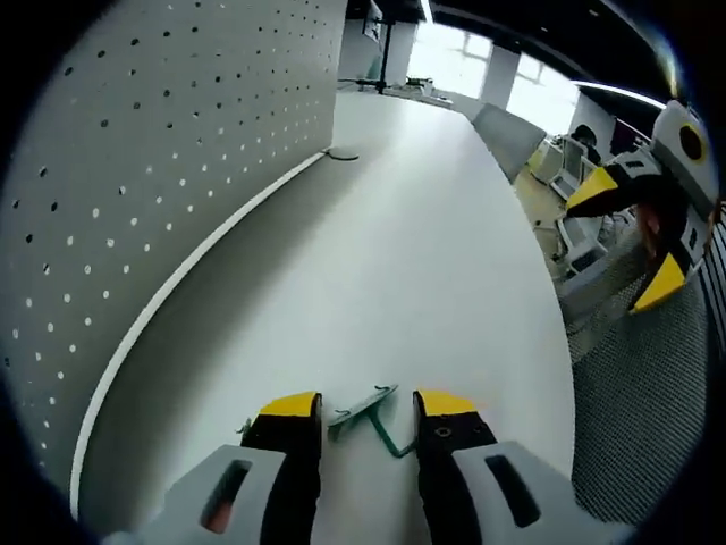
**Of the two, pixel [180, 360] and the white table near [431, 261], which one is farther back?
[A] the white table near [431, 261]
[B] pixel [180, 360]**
[A] the white table near [431, 261]

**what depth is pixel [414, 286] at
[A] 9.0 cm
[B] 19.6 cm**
[B] 19.6 cm

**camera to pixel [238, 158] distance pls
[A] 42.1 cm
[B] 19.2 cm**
[B] 19.2 cm

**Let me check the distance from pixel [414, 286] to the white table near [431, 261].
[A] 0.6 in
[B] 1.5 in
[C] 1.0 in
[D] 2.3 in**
[B] 1.5 in

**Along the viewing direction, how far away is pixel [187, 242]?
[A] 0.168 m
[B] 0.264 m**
[A] 0.168 m

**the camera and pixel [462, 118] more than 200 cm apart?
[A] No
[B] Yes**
[A] No

